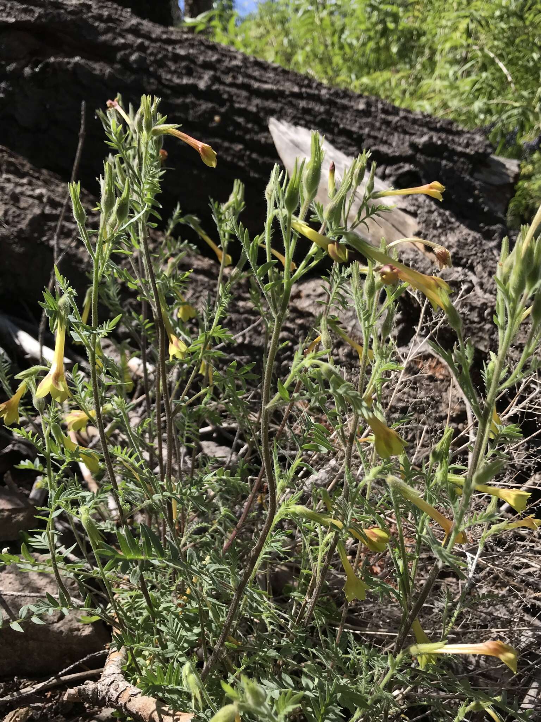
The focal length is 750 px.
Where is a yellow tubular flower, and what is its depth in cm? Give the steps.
Location: (472, 648)
Opposite edges: (410, 647), (516, 654)
Size in the image = √((516 − 410)² + (654 − 647)²) = 106 px
Physical size ≈ 3.7 cm
Distance = focal length × physical size ÷ size in the image = 750 × 3.7 ÷ 106 = 26.2 cm
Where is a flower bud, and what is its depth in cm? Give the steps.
Location: (312, 170)
Opposite edges: (309, 202), (317, 133)
Size in the image = √((317 − 309)² + (202 − 133)²) = 69 px
Physical size ≈ 2.4 cm
Distance = focal length × physical size ÷ size in the image = 750 × 2.4 ÷ 69 = 26.1 cm
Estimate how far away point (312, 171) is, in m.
0.255
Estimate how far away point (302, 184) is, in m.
0.261
